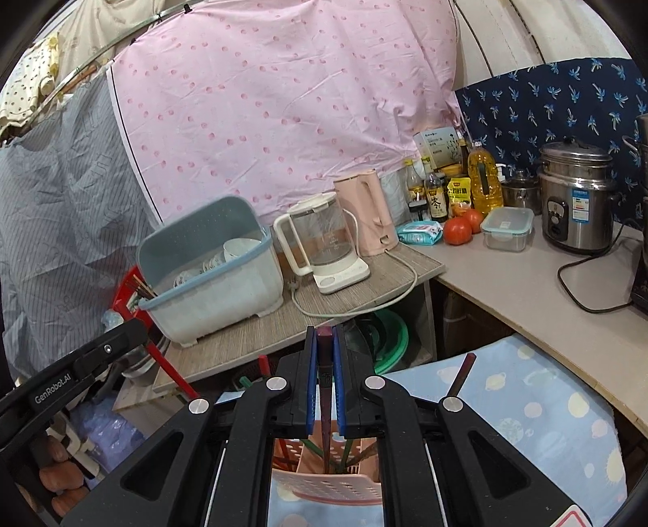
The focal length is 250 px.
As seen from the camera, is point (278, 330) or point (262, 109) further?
point (262, 109)

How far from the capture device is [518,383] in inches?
11.02

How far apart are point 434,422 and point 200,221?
739 mm

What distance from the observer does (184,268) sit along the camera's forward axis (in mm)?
742

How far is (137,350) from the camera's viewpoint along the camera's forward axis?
59.3 centimetres

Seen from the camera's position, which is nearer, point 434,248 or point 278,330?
point 278,330

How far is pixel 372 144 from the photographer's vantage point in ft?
2.634

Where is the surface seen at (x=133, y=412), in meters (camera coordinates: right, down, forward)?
(-0.642, 0.463, 0.554)

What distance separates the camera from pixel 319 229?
24.47 inches

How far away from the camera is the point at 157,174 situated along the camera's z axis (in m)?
0.636

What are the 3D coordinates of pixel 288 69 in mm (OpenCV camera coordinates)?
(-126, -677, 625)

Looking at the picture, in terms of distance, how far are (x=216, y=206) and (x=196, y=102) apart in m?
0.378

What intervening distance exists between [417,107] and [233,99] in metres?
0.689

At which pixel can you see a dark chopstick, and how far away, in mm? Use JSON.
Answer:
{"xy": [324, 337], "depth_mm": 115}

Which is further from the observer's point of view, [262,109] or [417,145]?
[417,145]

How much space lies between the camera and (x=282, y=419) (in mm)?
66

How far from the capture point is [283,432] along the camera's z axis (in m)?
0.065

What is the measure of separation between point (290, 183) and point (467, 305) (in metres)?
0.683
